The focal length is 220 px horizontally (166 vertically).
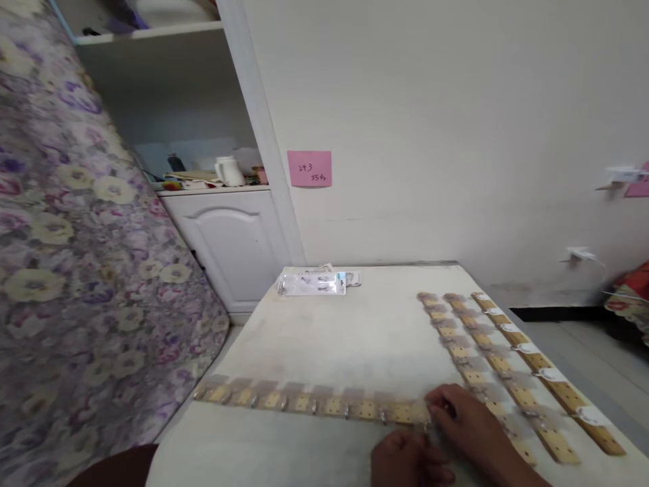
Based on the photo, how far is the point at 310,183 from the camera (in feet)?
2.405

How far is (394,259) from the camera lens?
0.864 meters

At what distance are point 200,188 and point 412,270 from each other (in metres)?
0.876

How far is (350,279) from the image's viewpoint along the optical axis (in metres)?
0.768

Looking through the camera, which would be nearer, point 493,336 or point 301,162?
point 493,336

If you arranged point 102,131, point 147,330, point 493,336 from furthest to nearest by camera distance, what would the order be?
point 147,330
point 102,131
point 493,336

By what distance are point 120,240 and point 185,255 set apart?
19.4 centimetres

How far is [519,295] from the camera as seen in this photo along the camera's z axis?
93.5 cm

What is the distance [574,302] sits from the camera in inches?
36.70

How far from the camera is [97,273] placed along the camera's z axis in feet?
2.390

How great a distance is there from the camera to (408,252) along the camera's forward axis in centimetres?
83.7

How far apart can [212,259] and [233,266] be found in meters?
0.097

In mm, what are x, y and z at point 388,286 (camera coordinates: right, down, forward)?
(212, 187, 699)

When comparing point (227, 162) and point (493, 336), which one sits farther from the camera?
point (227, 162)

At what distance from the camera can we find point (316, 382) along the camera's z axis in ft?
1.399

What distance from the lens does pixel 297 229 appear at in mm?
839

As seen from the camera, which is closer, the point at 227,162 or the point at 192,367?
the point at 227,162

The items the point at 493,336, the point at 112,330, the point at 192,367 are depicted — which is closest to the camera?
the point at 493,336

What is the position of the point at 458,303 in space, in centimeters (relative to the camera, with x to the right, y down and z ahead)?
(37.3, 22.1, 57.3)

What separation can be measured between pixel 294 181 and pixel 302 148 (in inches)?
5.23

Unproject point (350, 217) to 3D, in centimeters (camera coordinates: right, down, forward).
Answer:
(9.6, -12.6, 78.0)

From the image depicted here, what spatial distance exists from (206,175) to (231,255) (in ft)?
1.360

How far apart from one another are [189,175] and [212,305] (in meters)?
0.733
